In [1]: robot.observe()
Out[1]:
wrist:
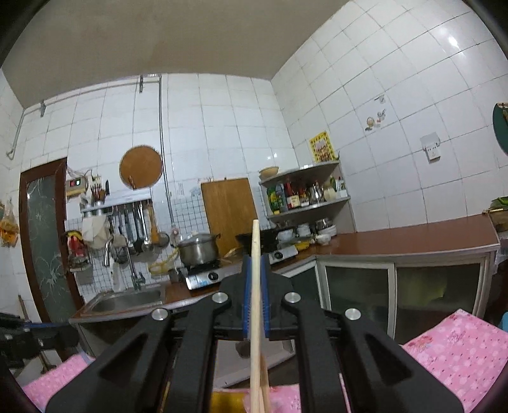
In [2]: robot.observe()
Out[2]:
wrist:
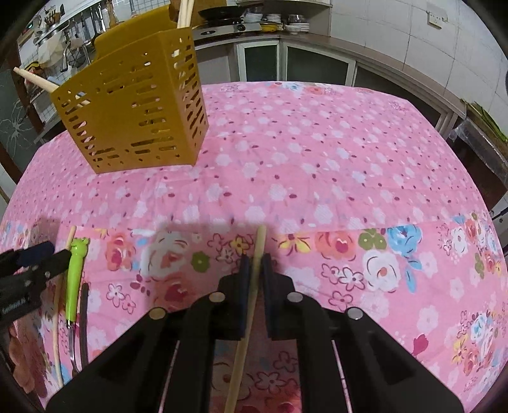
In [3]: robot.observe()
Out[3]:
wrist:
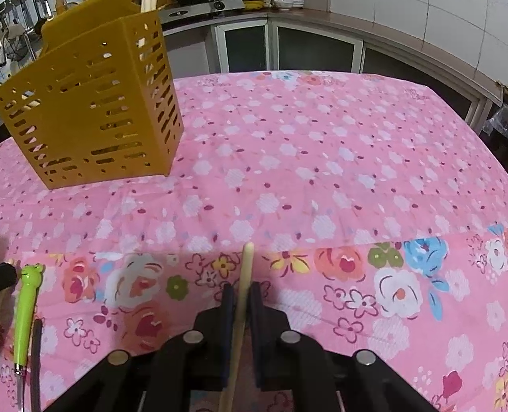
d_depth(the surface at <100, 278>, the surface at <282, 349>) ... 0.06 m
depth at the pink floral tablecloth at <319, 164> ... 0.19 m
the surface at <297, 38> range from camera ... 0.96 m
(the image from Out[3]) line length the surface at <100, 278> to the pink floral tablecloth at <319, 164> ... 0.18 m
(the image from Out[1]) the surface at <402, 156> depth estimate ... 1.04 m
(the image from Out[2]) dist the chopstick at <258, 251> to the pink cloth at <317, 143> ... 0.13 m
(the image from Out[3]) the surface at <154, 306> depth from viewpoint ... 0.12 m
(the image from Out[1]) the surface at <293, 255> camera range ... 1.25 m
